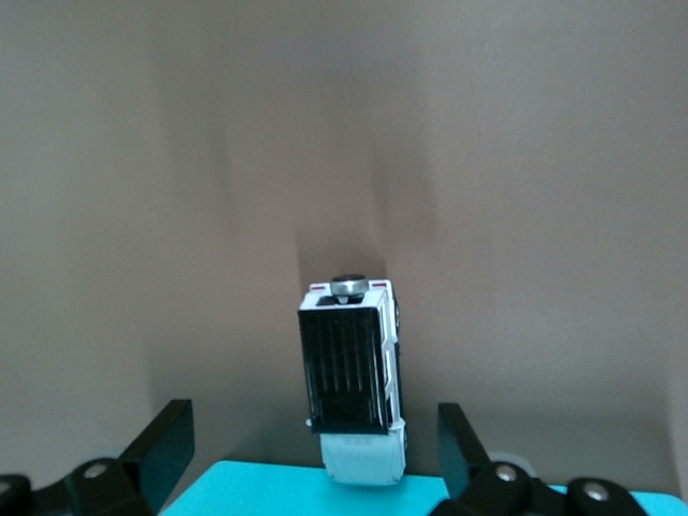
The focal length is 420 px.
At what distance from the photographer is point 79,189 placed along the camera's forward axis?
11.21 inches

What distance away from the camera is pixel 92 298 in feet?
0.963

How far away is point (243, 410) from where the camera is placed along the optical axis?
0.890 ft

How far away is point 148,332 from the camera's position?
286 mm

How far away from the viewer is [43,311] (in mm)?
305

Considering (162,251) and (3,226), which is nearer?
(162,251)

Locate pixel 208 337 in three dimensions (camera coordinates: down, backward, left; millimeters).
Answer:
(51, -274, 91)

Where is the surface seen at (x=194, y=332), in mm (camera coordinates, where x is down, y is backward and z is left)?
(49, -276, 102)

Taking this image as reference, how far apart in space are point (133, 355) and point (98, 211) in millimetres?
103

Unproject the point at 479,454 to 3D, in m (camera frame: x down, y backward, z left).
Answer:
(0.054, -0.115, -0.037)

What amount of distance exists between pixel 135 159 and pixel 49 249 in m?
0.099

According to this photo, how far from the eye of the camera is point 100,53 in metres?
0.267

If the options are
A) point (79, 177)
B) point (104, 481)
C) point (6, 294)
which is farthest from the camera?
point (6, 294)

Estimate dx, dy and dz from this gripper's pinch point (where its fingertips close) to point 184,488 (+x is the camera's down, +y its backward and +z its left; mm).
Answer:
(101, -125, 103)

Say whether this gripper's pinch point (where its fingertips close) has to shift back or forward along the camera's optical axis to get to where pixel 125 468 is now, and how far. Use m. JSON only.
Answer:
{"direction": "back", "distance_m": 0.052}

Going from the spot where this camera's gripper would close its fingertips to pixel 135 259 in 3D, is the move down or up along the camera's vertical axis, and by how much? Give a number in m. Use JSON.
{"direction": "up", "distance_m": 0.060}

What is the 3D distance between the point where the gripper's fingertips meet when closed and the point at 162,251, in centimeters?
17.0

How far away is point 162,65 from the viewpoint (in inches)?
10.13

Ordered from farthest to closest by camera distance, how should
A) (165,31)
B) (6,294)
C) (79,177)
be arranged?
1. (6,294)
2. (79,177)
3. (165,31)

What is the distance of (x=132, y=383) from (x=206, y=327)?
0.255 ft

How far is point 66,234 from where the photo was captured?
29.2 cm

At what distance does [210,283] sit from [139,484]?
0.165m

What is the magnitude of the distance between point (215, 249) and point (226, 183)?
43 mm

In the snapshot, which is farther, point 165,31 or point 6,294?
point 6,294

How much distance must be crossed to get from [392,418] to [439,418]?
75 millimetres

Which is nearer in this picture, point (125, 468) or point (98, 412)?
point (125, 468)

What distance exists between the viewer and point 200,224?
265 millimetres
